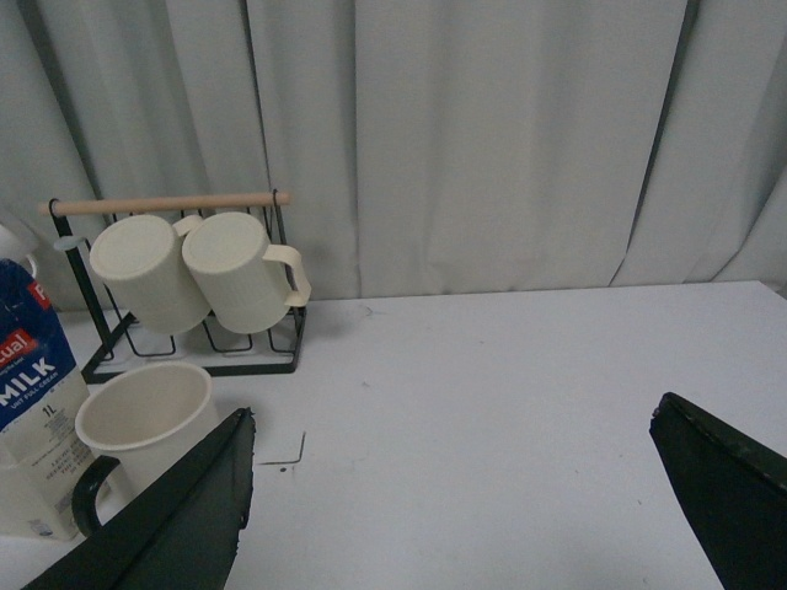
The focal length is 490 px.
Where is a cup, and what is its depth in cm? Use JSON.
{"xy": [230, 257], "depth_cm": 42.2}
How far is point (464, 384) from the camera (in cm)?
50.2
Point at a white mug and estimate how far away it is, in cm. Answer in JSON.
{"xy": [135, 255], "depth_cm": 42.1}
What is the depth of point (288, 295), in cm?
48.7
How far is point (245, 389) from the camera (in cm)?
50.1
